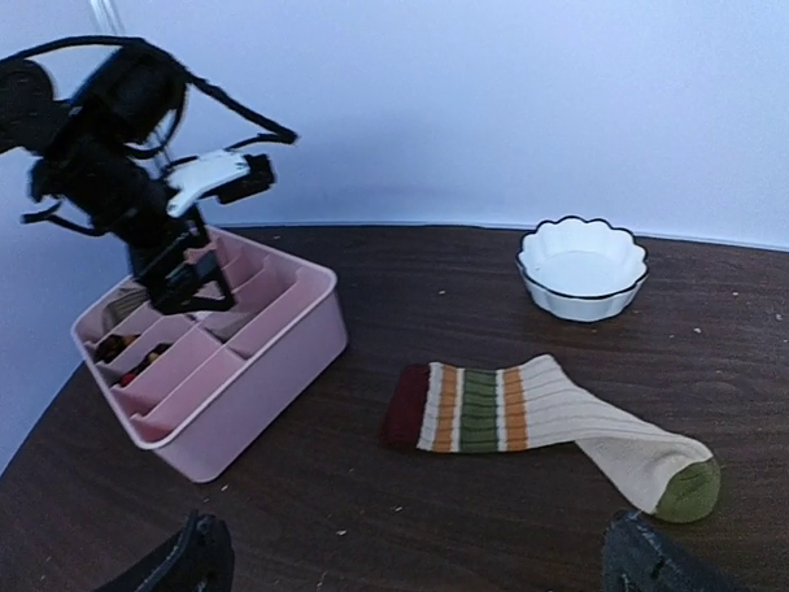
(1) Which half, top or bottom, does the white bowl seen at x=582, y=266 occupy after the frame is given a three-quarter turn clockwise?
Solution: top
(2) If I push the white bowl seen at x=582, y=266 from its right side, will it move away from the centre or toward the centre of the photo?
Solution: toward the centre
